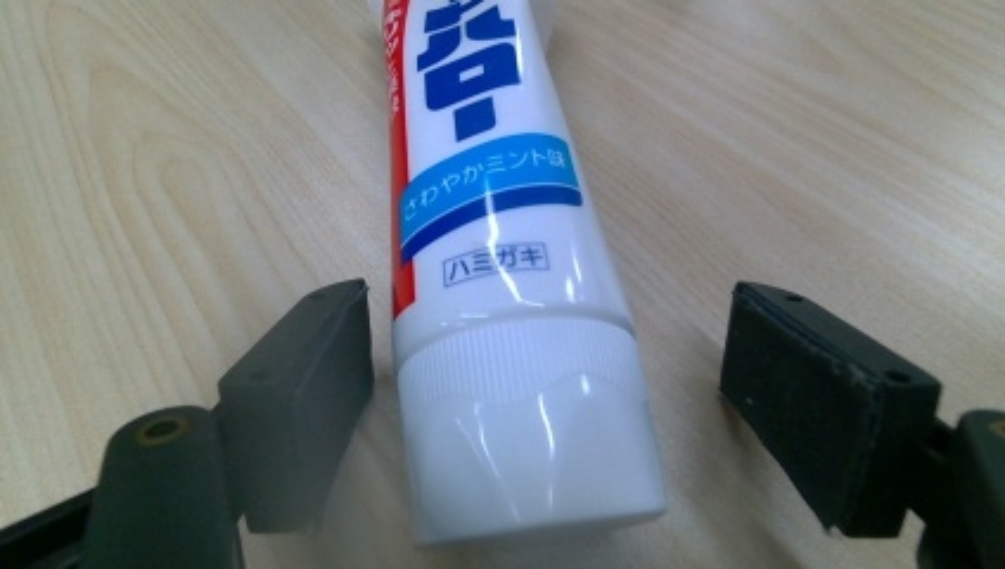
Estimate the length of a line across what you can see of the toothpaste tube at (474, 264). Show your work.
True size ≈ 3.2 cm
Edges: (394, 274), (604, 250)
Size in pixels = √((604 − 394)² + (274 − 250)²) = 211 px
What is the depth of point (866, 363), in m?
0.062
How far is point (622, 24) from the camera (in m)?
0.163
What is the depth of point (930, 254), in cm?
12.0
